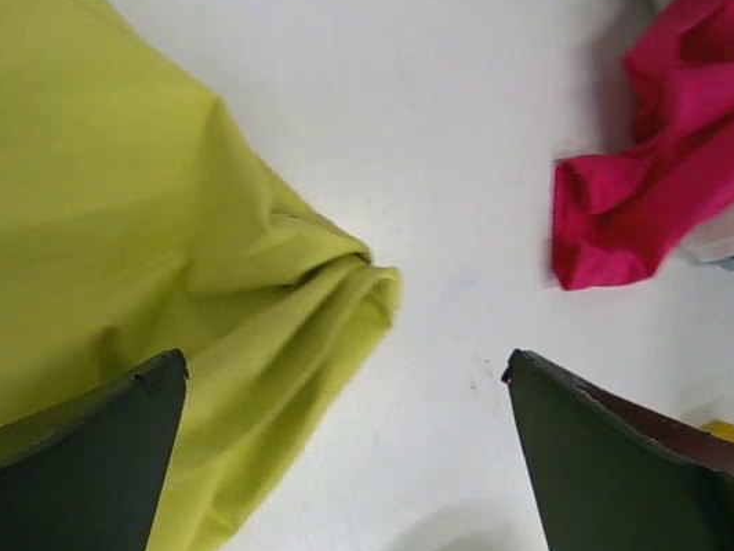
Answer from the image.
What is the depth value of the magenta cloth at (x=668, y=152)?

About 363 mm.

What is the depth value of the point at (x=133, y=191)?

About 234 mm.

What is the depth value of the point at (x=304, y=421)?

About 243 mm.

